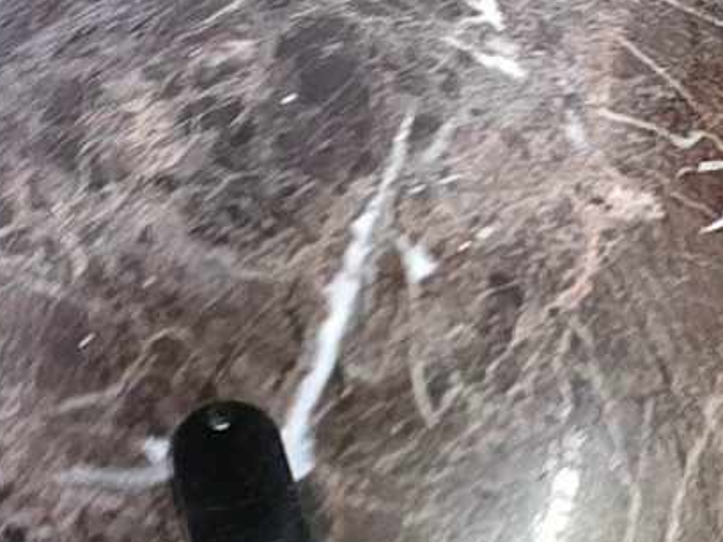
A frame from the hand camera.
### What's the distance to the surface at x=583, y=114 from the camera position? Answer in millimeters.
167 mm.

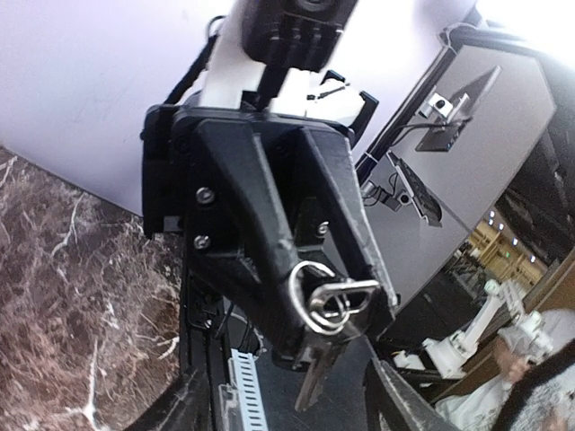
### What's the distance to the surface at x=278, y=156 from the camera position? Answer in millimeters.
125 mm.

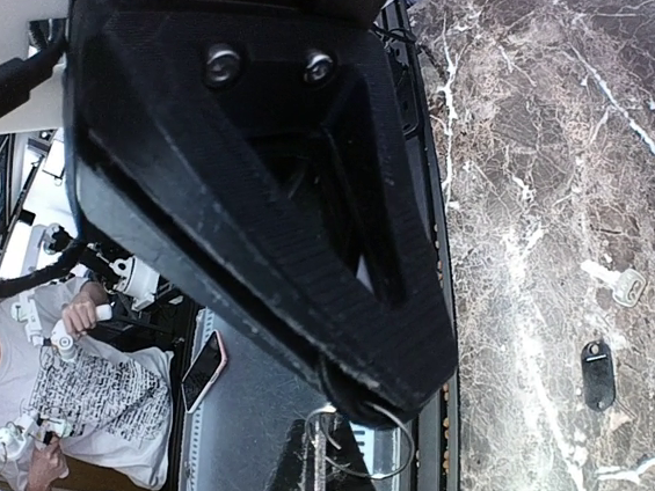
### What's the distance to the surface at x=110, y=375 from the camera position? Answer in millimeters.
800 mm.

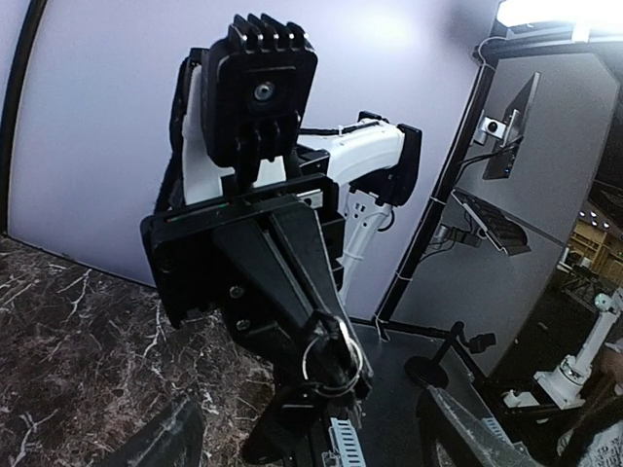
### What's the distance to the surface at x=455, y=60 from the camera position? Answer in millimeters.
625 mm.

